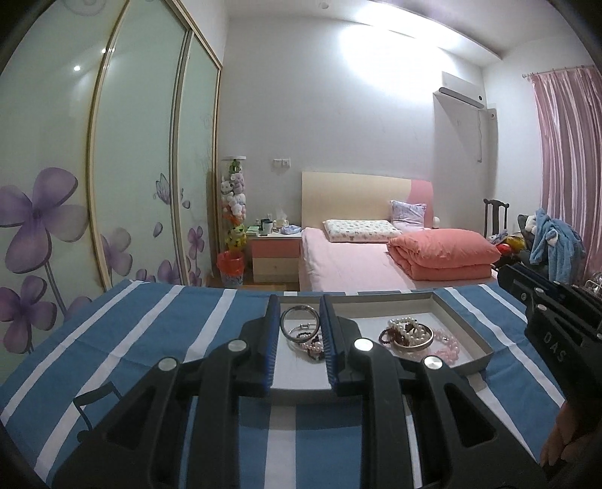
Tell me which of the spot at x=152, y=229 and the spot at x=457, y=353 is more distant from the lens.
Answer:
The spot at x=152, y=229.
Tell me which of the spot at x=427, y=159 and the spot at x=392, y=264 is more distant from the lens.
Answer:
The spot at x=427, y=159.
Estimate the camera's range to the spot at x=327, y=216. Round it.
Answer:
Approx. 7 feet.
